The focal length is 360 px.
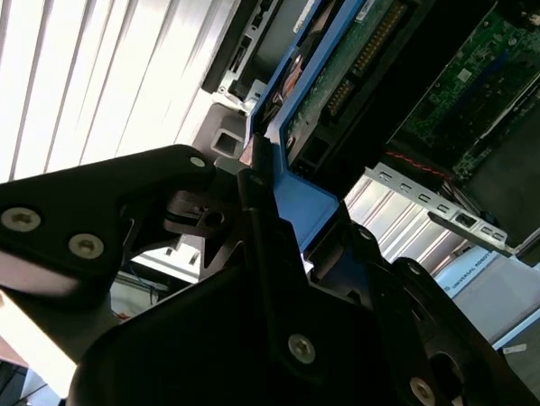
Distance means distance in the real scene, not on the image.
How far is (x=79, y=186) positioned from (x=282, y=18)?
0.711 ft

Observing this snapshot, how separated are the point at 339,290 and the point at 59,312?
78 millimetres

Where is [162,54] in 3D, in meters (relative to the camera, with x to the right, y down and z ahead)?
(-0.122, -0.169, 0.404)

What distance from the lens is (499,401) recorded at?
83 millimetres

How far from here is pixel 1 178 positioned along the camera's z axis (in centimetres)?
48.4

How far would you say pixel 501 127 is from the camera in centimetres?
43.7

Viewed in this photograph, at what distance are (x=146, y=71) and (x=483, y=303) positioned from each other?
60.3cm

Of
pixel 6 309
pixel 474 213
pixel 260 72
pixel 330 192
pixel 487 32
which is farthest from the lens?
pixel 487 32

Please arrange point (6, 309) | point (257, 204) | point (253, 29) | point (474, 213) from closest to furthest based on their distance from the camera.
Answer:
point (6, 309), point (257, 204), point (253, 29), point (474, 213)

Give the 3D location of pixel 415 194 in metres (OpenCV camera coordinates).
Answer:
(0.126, -0.007, 0.309)

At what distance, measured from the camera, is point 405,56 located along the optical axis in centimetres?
11.7

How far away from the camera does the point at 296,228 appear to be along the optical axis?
139mm

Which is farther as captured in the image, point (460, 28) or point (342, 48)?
point (342, 48)

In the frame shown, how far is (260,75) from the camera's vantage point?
0.866 feet

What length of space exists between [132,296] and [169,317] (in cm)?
159.3

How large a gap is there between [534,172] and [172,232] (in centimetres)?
42.6

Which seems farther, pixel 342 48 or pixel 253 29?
pixel 253 29

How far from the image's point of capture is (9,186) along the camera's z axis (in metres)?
0.071

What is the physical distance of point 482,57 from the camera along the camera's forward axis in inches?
15.56

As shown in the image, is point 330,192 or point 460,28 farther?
point 330,192

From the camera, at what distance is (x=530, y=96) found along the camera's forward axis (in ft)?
1.369

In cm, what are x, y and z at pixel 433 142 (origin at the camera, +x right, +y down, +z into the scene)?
(19.8, -7.3, 43.1)

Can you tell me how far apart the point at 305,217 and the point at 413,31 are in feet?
0.238
